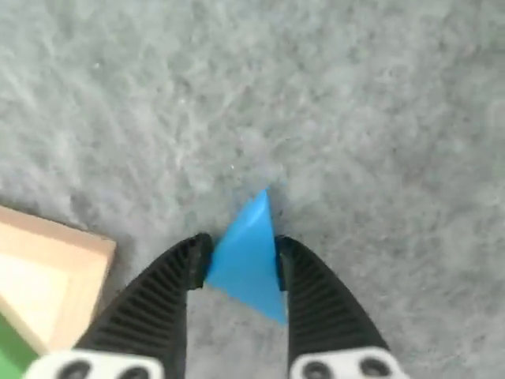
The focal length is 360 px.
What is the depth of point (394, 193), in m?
0.135
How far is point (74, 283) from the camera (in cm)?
12.4
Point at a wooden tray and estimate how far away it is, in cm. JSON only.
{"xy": [55, 239], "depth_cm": 11.6}
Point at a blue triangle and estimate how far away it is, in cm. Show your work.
Pixel: (246, 261)
Endpoints: (208, 266), (278, 256)
Size in pixels = √((278 − 208)² + (266 − 256)²) = 71 px
Real size ≈ 2.4 cm
Distance from the camera = focal length × real size ÷ size in pixels = 360 × 2.4 ÷ 71 = 12.2 cm
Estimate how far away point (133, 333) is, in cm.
8.3
